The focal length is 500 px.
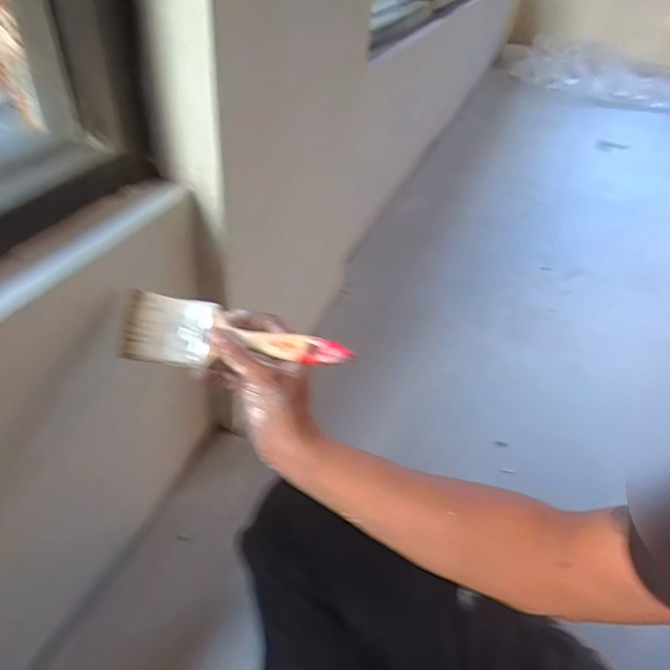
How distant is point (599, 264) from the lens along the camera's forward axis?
1321 mm

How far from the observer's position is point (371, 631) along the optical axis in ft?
1.441

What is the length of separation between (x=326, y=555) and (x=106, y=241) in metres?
0.355

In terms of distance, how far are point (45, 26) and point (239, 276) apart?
2.428ft

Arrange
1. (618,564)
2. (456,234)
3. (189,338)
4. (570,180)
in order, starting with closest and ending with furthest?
1. (618,564)
2. (189,338)
3. (456,234)
4. (570,180)

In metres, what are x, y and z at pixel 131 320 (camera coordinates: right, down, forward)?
(-0.193, -0.013, 0.472)

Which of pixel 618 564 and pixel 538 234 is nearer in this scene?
pixel 618 564

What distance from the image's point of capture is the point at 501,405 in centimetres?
105.8

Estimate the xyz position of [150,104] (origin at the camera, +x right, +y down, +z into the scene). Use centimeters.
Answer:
(-18.1, -22.7, 48.8)

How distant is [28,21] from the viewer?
42.6 centimetres

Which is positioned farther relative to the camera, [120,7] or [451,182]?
[451,182]

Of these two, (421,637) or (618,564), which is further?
(421,637)

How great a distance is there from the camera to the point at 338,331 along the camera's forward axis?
112.5cm

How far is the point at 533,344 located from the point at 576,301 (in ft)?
0.704

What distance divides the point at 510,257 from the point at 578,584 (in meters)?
1.040

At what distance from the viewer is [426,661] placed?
0.430m

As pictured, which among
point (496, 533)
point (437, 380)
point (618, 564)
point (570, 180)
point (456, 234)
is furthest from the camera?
point (570, 180)

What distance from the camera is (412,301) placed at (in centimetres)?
115.6

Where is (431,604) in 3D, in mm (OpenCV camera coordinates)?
(85, 237, 436)

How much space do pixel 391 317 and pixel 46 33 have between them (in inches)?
32.71

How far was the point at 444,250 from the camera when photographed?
127.9 centimetres

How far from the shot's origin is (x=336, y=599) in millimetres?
443

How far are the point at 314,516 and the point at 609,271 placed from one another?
1177mm
